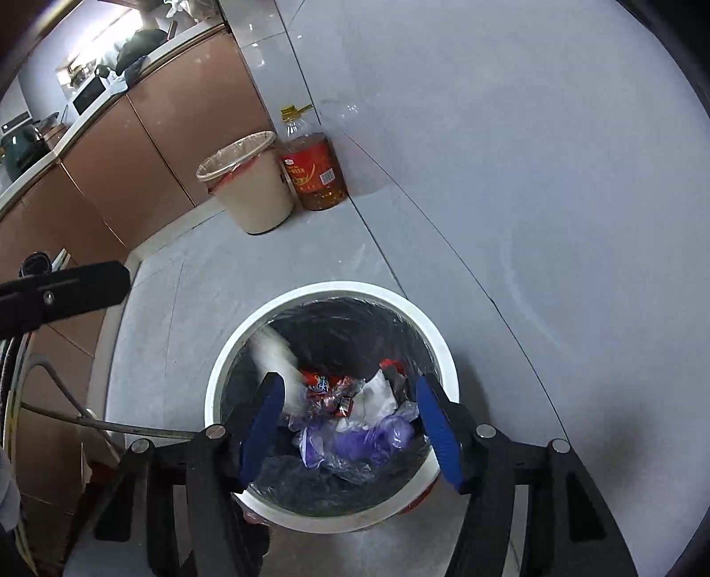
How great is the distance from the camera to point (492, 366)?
24.2 cm

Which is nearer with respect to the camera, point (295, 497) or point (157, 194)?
point (295, 497)

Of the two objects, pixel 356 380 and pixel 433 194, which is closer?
pixel 433 194

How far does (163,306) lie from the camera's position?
809mm

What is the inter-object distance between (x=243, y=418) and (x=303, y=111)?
2.646ft

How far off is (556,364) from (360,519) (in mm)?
179

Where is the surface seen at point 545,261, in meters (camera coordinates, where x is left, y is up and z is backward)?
(-0.102, 0.025, -0.115)

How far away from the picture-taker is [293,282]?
2.308 ft

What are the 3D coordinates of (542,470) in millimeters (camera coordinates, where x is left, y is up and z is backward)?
(-56, -47, -54)

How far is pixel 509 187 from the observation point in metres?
0.119

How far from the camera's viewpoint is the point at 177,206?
3.134 ft

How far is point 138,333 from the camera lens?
776mm

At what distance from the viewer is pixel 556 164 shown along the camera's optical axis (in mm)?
77

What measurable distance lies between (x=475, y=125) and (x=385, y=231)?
42.1cm

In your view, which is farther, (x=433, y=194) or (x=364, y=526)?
(x=433, y=194)

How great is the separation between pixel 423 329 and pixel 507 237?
12.5 centimetres

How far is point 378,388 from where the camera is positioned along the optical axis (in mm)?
350
